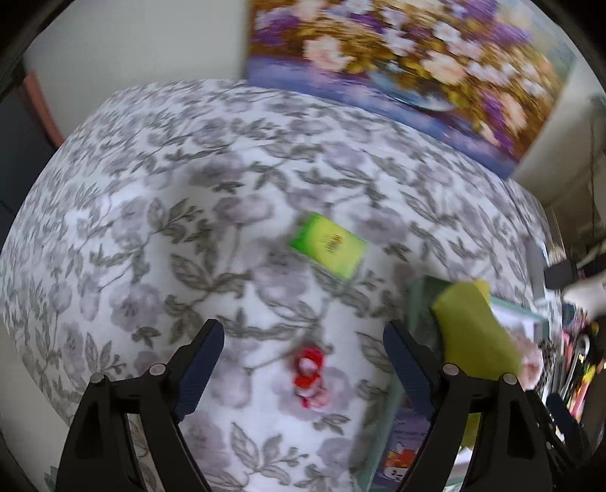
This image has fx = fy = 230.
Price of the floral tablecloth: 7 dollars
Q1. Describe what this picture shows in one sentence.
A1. A black two-fingered gripper hovers over a table with a floral cloth, holding a small green and yellow item, a small red and white figure and a container of assorted things, with a colorful flower painting behind it.

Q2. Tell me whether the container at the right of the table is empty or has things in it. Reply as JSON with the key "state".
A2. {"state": "has things in it"}

Q3. Could you tell me how far apart the floral-covered table at pixel 170,211 and pixel 252,368 really are?
A3. 20.2 cm

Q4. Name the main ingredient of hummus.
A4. Chickpeas

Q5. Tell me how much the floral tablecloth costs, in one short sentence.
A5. The floral tablecloth costs 7 dollars.

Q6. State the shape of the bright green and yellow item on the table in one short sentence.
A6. It is rectangular.

